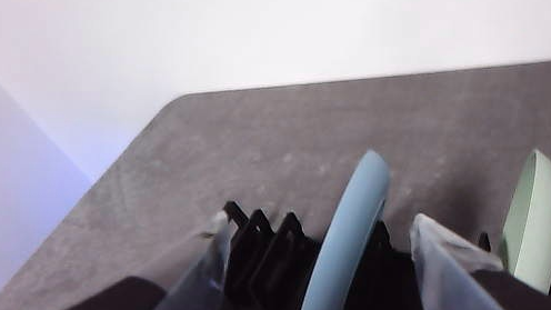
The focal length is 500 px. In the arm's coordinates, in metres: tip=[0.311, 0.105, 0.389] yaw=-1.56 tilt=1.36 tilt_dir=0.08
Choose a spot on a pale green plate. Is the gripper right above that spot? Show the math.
Pale green plate: pixel (536, 218)
Spot straight below the gripper: below the image
Gap right in the image ~ 0.091 m
Gap up in the image ~ 0.147 m
Image right, in the arm's axes = (cos(yaw), sin(yaw)) = (cos(-1.56), sin(-1.56)) = (0.011, -1.000)
Image up, in the arm's axes = (-sin(yaw), cos(yaw)) = (1.000, 0.011)
Move = gap right * image right + gap up * image up = 0.091 * (0.011, -1.000) + 0.147 * (1.000, 0.011) = (0.148, -0.089) m
Goal = tip + move = (0.311, 0.105) + (0.148, -0.089) = (0.459, 0.016) m
Distance to move = sqrt(0.148**2 + (-0.089)**2) = 0.173 m
Lined up (within 0.02 m)? 0.173 >= 0.02, so no
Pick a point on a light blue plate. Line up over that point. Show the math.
Light blue plate: pixel (346, 246)
Spot straight below the gripper: below the image
Gap right in the image ~ -0.047 m
Gap up in the image ~ 0.189 m
Image right, in the arm's axes = (cos(yaw), sin(yaw)) = (cos(-1.56), sin(-1.56)) = (0.011, -1.000)
Image up, in the arm's axes = (-sin(yaw), cos(yaw)) = (1.000, 0.011)
Move = gap right * image right + gap up * image up = -0.047 * (0.011, -1.000) + 0.189 * (1.000, 0.011) = (0.188, 0.049) m
Goal = tip + move = (0.311, 0.105) + (0.188, 0.049) = (0.499, 0.154) m
Distance to move = sqrt(0.188**2 + 0.049**2) = 0.194 m
Already lined up (within 0.02 m)? 0.194 >= 0.02, so no
